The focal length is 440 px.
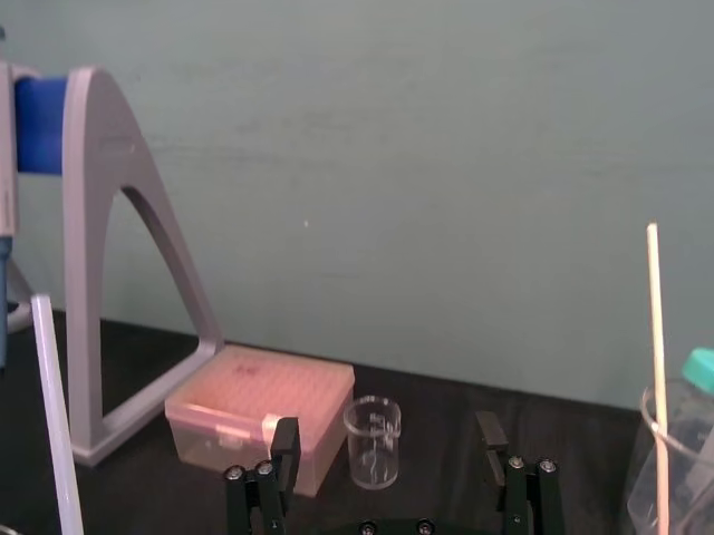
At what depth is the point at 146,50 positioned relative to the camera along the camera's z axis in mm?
690

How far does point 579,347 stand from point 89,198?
641 millimetres

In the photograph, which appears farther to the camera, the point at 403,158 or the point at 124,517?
the point at 403,158

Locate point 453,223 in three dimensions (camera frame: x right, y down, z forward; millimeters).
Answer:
(134, -75, 642)

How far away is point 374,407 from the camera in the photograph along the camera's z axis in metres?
0.316

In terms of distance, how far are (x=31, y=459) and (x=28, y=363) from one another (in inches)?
6.41

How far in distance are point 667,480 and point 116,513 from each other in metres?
0.329

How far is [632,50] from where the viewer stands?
1.653 feet

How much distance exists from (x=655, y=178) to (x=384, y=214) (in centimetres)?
35.6

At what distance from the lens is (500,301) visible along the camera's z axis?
0.663 metres

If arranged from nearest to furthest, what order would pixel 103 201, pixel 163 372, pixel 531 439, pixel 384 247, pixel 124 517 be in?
pixel 124 517, pixel 103 201, pixel 531 439, pixel 163 372, pixel 384 247

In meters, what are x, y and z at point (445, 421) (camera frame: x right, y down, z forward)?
(0.069, 0.121, 0.359)

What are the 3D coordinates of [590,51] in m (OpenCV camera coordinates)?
(0.272, -0.265, 0.516)

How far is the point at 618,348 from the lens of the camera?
2.074 feet

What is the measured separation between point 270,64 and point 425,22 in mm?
230

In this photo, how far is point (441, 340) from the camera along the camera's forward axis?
0.719 m

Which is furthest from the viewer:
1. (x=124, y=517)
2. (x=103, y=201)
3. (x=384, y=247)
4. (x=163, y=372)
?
(x=384, y=247)

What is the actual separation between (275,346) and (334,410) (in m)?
0.544

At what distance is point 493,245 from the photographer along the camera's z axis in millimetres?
635

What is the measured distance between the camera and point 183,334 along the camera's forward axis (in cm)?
50.7

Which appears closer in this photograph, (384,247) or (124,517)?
(124,517)

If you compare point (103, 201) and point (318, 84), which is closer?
point (103, 201)

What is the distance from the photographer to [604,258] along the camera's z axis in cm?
59.4
